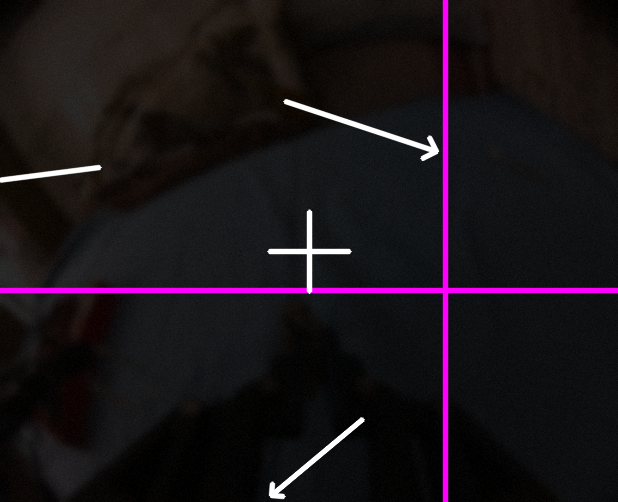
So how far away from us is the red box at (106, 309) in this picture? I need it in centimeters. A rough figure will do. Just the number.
26
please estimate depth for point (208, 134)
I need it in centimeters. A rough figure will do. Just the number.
42
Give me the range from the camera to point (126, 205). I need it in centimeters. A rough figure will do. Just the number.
51
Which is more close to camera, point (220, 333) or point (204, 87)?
point (220, 333)
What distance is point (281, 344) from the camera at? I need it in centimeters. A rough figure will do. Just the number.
17
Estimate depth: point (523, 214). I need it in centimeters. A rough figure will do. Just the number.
16
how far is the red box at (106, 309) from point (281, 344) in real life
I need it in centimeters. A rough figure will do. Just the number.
28
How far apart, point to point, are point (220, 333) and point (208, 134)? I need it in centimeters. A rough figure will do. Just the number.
39
